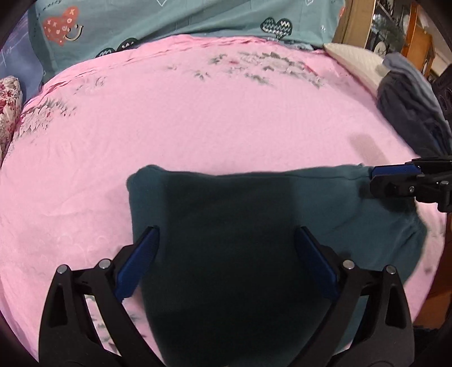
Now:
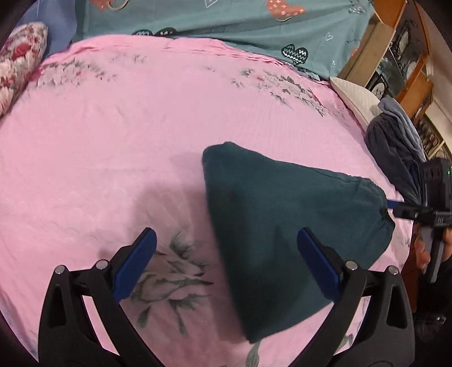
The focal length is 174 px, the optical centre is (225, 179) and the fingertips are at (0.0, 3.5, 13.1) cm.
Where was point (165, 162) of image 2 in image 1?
[101, 200]
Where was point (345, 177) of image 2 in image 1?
[351, 171]
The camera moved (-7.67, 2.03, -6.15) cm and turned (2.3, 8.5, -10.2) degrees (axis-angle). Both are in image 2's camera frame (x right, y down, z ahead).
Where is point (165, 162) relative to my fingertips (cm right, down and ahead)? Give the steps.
In image 1: (101, 200)
Lens distortion: too large to triangulate
Estimated depth ~ 17.9 cm
Right of the camera ~ -6.5 cm
Down from the camera ~ -1.8 cm
From the fingertips = (right, down, depth) - fingertips = (-6.5, -1.8, 17.9) - (0.0, 3.5, 13.1) = (-6.5, -5.3, 4.8) cm
Would closing now pinch that exact spot? no
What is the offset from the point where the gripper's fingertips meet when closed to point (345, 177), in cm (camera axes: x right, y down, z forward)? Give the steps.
In image 1: (351, 171)
Lens distortion: too large to triangulate
Estimated depth ~ 20.7 cm
Right of the camera ~ 17.2 cm
Down from the camera ~ -0.3 cm
From the fingertips = (right, down, depth) - fingertips = (17.2, -0.3, 20.7) - (0.0, 3.5, 13.1) = (17.2, -3.8, 7.6) cm
Would closing now pinch that exact spot? no
